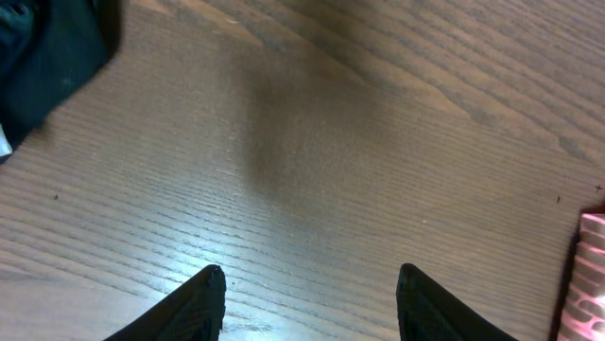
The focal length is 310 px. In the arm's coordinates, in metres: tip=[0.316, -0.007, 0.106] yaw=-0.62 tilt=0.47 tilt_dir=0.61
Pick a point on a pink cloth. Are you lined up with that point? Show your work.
Pink cloth: at (582, 317)
Where the gripper would land: (274, 217)
Gap right in the picture ≈ 0.238 m
Gap up in the picture ≈ -0.079 m
Picture right, in the arm's axes = (cos(yaw), sin(yaw)) = (cos(-0.62), sin(-0.62)) = (0.814, -0.581)
Picture up, in the arm's axes = (-sin(yaw), cos(yaw)) = (0.581, 0.814)
Move = gap right * picture right + gap up * picture up = 0.238 * (0.814, -0.581) + (-0.079) * (0.581, 0.814) = (0.148, -0.203) m
New position = tip + move = (0.316, -0.007) + (0.148, -0.203) = (0.464, -0.210) m
Length of the move = sqrt(0.148^2 + (-0.203)^2) = 0.251 m
Lined up (within 0.02 m)? 0.251 >= 0.02, so no
